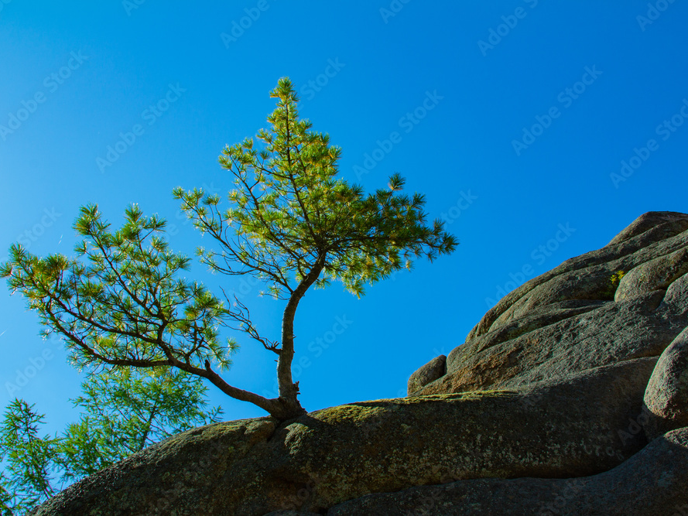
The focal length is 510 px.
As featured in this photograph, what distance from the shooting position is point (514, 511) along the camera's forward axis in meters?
3.75

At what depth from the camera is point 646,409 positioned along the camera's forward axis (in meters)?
4.56

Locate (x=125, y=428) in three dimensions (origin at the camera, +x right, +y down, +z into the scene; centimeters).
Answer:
(-432, 338, 1006)

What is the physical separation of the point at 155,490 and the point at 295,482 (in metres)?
1.27

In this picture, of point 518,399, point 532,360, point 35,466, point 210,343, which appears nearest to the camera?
point 518,399

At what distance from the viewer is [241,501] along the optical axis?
4.48 m

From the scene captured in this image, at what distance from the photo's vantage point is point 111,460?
9.58 m

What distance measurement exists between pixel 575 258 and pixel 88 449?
10119 mm

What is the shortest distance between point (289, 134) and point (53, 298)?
3.50m

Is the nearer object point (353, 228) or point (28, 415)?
point (353, 228)

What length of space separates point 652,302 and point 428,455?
4.14m

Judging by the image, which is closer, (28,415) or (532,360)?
(532,360)

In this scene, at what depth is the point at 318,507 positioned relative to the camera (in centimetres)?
431

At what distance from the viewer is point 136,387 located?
34.9ft

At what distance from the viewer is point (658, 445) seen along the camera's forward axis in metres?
4.01

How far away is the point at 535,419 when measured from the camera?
460cm

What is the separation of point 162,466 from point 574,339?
5223 mm

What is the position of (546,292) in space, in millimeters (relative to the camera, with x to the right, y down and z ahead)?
(3624, 607, 9076)

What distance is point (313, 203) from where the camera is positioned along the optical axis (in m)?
6.68

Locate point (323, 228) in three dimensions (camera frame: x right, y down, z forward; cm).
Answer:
(-26, -38, 661)

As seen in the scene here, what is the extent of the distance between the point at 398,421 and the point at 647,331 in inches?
134

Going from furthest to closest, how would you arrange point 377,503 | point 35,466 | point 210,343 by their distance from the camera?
point 35,466, point 210,343, point 377,503

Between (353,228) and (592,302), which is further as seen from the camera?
(592,302)
